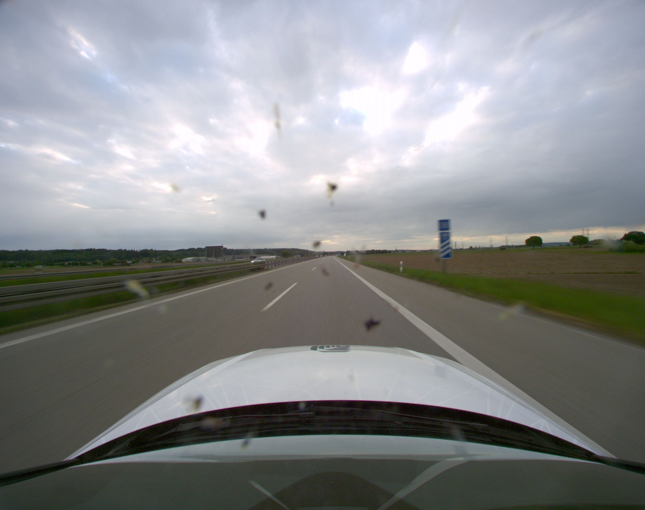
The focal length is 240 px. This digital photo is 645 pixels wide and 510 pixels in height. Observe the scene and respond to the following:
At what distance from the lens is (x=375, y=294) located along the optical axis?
924cm

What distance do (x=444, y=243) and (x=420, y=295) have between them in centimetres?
441

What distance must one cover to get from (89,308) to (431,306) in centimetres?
989

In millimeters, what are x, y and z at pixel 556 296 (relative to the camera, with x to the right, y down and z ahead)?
(5701, 1066, 6010)

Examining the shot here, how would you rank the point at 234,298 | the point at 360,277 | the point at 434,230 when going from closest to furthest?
the point at 234,298 < the point at 434,230 < the point at 360,277

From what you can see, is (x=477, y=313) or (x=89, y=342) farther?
(x=477, y=313)

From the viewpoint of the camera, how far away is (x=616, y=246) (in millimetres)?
70014

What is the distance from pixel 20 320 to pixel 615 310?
12.9 m

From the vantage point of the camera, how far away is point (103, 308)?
714 centimetres

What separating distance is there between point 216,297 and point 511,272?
131 feet

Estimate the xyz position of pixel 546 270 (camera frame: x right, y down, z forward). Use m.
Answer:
(30.55, 2.37, 33.57)

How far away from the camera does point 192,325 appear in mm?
5348

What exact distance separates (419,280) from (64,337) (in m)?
13.8

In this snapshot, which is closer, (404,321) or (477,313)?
(404,321)

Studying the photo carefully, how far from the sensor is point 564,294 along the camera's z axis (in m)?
6.29

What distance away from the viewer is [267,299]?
330 inches

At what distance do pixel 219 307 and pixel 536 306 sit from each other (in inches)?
345

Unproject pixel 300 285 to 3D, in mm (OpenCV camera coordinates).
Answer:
(-1345, 1595, 12420)

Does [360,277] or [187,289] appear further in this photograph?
[360,277]

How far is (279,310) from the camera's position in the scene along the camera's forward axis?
6.78 meters

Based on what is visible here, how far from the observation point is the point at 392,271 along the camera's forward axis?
2009 centimetres

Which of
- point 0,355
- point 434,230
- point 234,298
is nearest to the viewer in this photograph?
point 0,355

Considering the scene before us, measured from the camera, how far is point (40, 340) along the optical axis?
4.49 m
